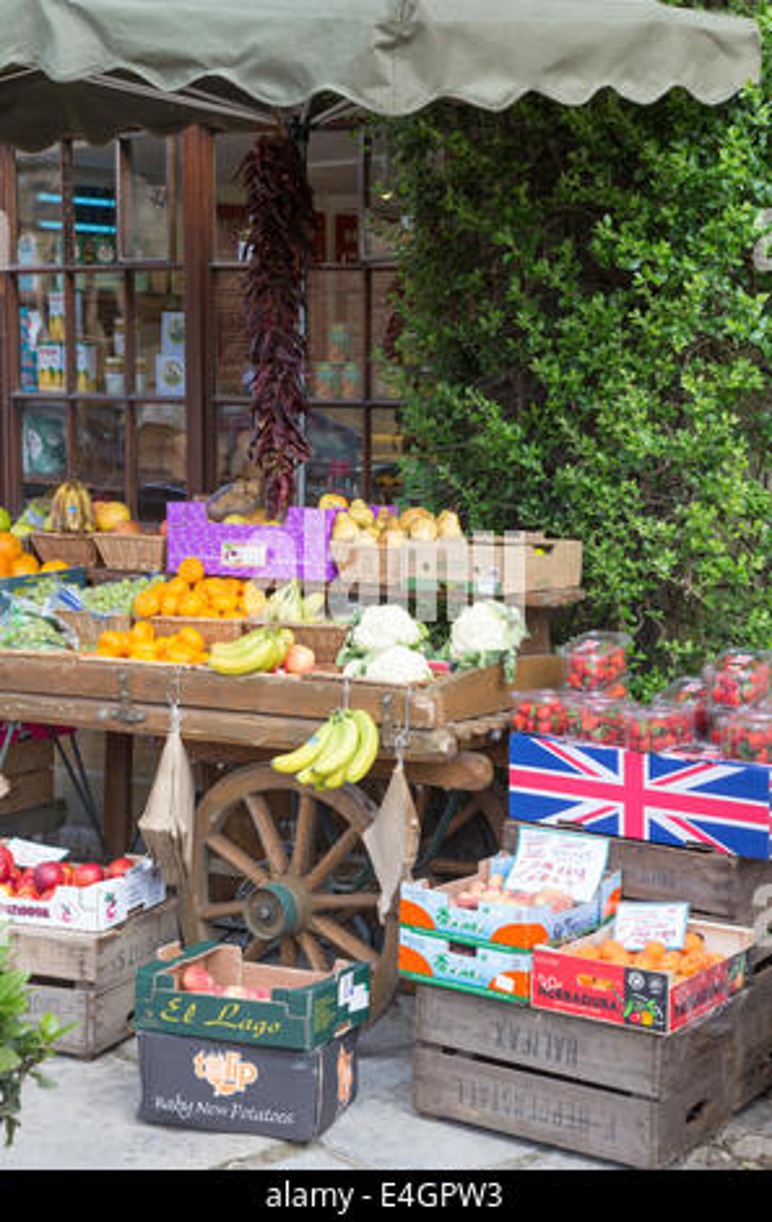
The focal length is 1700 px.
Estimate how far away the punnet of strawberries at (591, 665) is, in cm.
507.8
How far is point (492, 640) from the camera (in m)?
5.117
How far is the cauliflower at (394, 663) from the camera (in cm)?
496.9
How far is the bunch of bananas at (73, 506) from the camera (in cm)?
639.1
